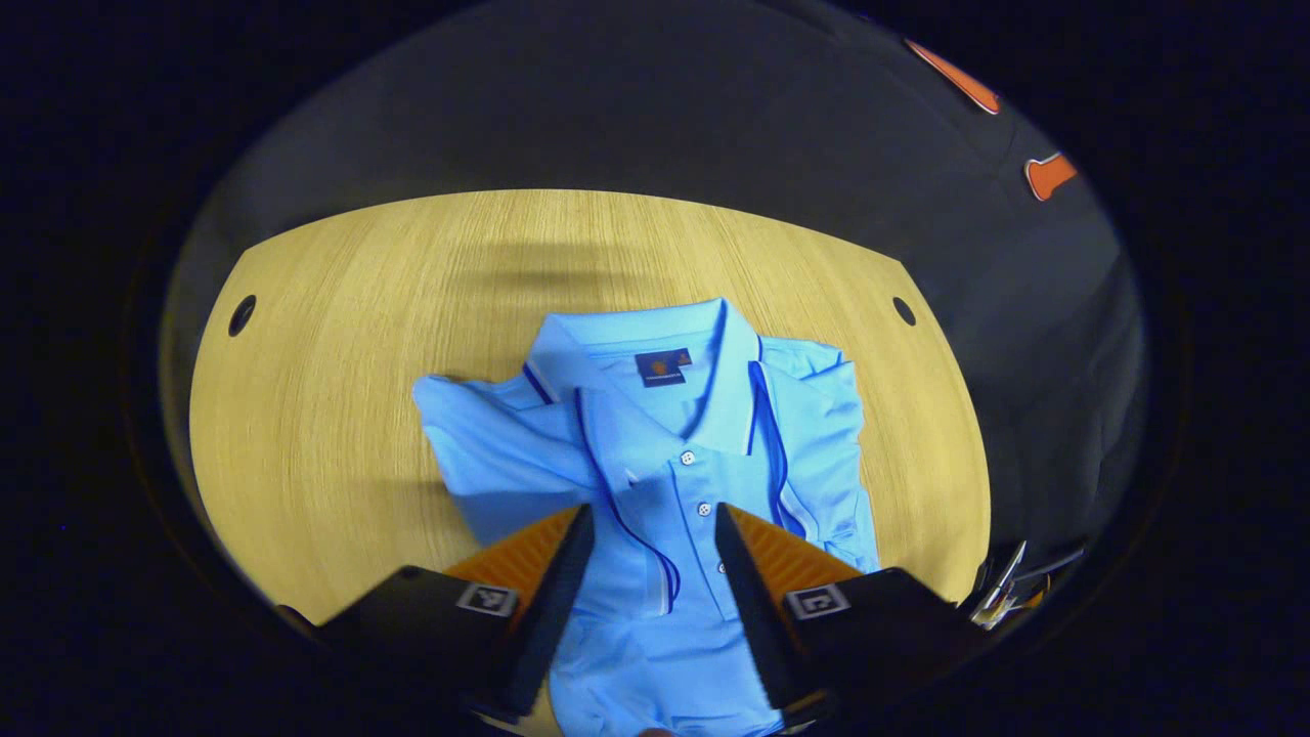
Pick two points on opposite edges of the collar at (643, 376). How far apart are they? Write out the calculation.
True span ≈ 14.8 cm
Endpoints: (529, 378), (748, 375)
Span in pixels = sqrt((748 - 529)^2 + (378 - 375)^2) = 219 px
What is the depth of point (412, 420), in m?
0.163
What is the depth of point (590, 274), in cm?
24.8
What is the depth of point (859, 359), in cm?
29.6
